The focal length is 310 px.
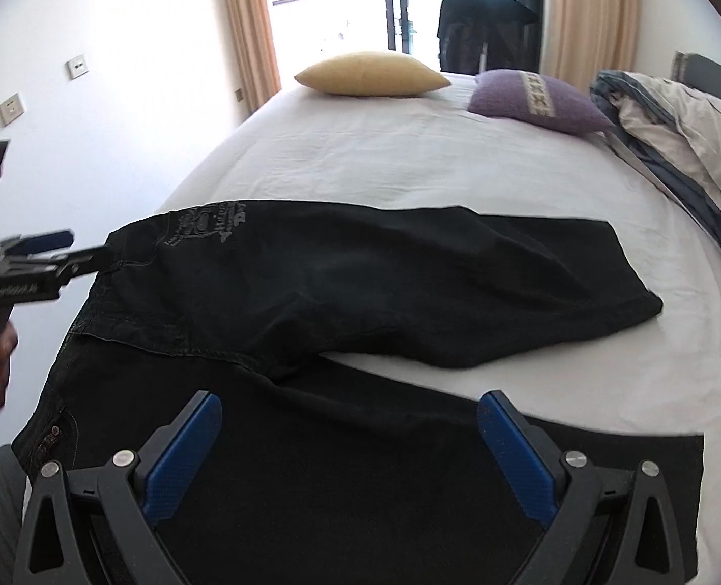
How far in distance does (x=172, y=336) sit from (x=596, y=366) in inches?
16.20

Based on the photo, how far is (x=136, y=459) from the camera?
0.059m

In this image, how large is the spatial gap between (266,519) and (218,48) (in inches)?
96.66

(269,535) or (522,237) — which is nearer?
(269,535)

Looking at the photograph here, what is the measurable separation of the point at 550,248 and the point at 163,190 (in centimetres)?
173.5

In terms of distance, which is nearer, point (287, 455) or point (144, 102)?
point (287, 455)

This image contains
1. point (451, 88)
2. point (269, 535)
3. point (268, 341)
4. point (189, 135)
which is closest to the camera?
point (269, 535)

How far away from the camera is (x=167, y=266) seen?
11.42 inches

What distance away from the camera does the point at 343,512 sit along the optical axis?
17.4 cm

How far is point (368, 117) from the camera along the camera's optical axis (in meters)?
0.659

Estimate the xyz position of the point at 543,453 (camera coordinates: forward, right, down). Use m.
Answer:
(0.068, 0.052, 0.044)

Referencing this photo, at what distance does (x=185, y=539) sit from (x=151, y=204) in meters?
1.621

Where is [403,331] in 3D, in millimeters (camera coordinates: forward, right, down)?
(249, 35, 31)

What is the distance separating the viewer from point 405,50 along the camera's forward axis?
78.32 inches

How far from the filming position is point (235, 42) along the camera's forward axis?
65.54 inches

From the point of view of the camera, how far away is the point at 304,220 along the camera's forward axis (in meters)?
0.335

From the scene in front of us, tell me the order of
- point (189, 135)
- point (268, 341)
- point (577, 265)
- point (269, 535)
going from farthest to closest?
point (189, 135)
point (577, 265)
point (268, 341)
point (269, 535)

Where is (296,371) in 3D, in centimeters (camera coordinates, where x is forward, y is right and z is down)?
(23.5, -5.0, 6.1)

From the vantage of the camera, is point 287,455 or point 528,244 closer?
point 287,455

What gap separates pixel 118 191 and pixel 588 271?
161.5 cm

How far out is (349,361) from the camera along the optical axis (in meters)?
0.248

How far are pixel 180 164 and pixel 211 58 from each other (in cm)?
82.5

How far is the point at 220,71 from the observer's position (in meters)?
1.632
